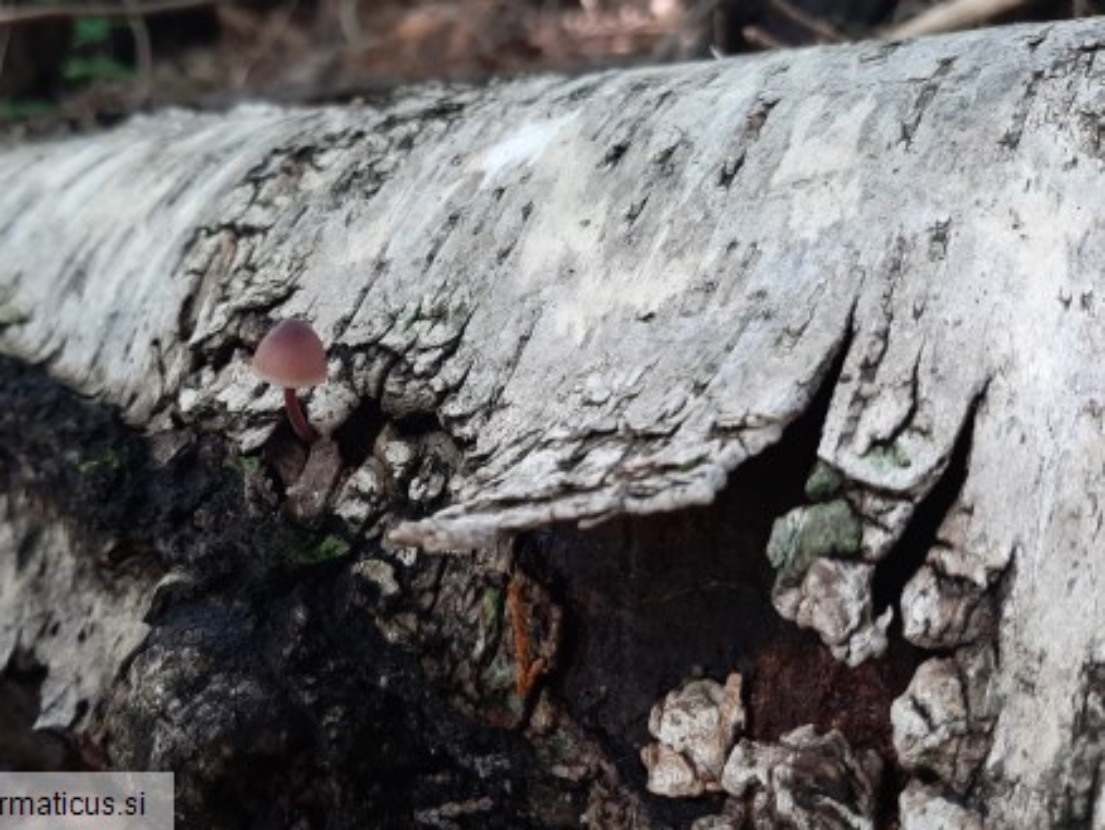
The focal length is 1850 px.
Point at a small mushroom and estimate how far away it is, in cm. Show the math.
Pixel: (293, 369)
Edges: (283, 321), (306, 442)
Size in the image = sqrt((306 - 283)^2 + (442 - 321)^2) = 123 px
Real size ≈ 2.6 cm
Distance = focal length * real size / size in the image = 1850 * 2.6 / 123 = 39.1 cm
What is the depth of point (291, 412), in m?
0.404
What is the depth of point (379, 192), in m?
0.437
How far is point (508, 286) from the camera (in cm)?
39.3
